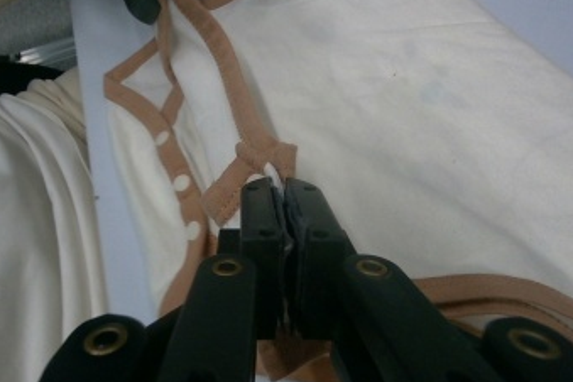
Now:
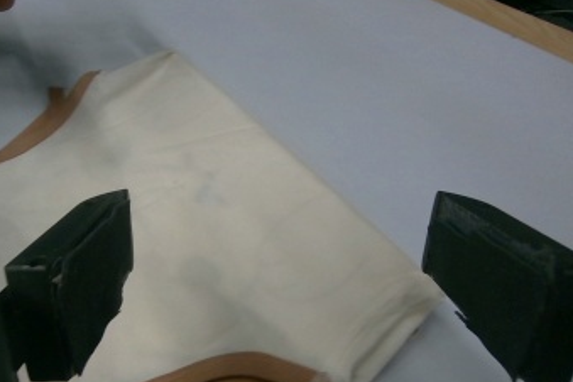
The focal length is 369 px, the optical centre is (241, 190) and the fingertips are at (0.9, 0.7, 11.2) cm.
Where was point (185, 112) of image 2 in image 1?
out of view
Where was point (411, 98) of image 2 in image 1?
out of view
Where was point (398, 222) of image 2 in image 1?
out of view
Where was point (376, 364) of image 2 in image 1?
out of view
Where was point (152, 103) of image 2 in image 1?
out of view
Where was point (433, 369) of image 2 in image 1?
out of view
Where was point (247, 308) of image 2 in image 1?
[508, 229]
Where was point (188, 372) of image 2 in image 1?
[440, 285]
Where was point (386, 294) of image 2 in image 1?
out of view
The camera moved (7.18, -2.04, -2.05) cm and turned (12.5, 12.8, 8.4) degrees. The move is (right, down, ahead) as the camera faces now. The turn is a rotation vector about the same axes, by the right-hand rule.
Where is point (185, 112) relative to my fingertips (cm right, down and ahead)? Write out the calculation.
Match in image 1: out of view, so can't triangulate
Estimated depth ≈ 28.2 cm
Right of the camera = (x − centre x) × depth ÷ focal length = (185 − 241) × 28.2 ÷ 369 = -4.3 cm
Down from the camera = (y − centre y) × depth ÷ focal length = (112 − 190) × 28.2 ÷ 369 = -6.0 cm
From the fingertips = (right, down, depth) − fingertips = (-4.3, -6.0, 28.2) − (0.9, 0.7, 11.2) = (-5.2, -6.7, 17.0) cm
Would closing now pinch that exact spot? no
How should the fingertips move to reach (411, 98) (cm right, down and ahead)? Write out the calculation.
Match in image 1: out of view, so can't triangulate
Estimated depth ≈ 28.4 cm
Right of the camera = (x − centre x) × depth ÷ focal length = (411 − 241) × 28.4 ÷ 369 = 13.1 cm
Down from the camera = (y − centre y) × depth ÷ focal length = (98 − 190) × 28.4 ÷ 369 = -7.1 cm
From the fingertips = (right, down, depth) − fingertips = (13.1, -7.1, 28.4) − (0.9, 0.7, 11.2) = (12.2, -7.8, 17.2) cm
Would closing now pinch that exact spot? no
